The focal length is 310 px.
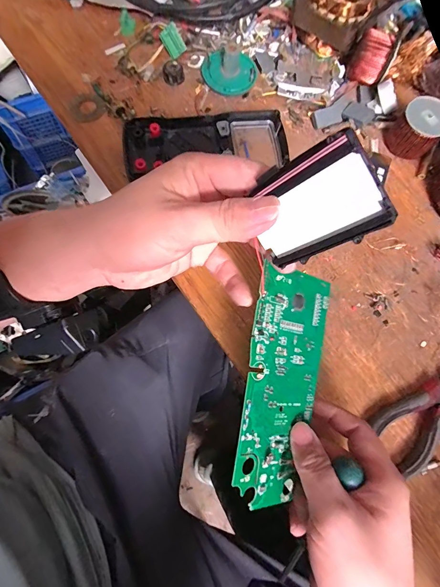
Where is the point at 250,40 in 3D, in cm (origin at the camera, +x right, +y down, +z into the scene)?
(4.0, -33.6, 41.6)

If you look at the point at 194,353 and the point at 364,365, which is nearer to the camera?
the point at 364,365

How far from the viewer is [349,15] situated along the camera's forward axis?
364 millimetres

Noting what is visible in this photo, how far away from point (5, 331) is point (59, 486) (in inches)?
12.60

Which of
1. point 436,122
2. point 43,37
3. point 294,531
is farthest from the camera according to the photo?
point 43,37

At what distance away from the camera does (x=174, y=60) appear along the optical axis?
397mm

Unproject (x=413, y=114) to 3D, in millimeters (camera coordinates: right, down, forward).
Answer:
(211, -194, 341)

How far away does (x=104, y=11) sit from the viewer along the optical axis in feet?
1.394

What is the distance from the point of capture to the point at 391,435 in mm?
286

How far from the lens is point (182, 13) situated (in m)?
0.403

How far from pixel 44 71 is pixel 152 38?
0.150 meters

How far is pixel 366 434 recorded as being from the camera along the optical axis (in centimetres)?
22.4

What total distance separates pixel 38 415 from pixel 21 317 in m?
0.224

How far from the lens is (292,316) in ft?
0.754

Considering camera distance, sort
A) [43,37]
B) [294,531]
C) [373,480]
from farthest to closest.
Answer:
[43,37] > [294,531] > [373,480]

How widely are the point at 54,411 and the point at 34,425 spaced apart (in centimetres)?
2.6

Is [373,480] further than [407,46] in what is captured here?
No

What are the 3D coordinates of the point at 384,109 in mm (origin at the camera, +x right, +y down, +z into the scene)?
(199, -224, 380)

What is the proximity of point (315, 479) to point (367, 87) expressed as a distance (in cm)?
44.7

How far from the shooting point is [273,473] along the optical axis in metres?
0.216

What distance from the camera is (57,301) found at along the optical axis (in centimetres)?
23.8

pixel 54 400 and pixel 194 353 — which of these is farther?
pixel 194 353

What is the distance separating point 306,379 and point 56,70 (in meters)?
0.485
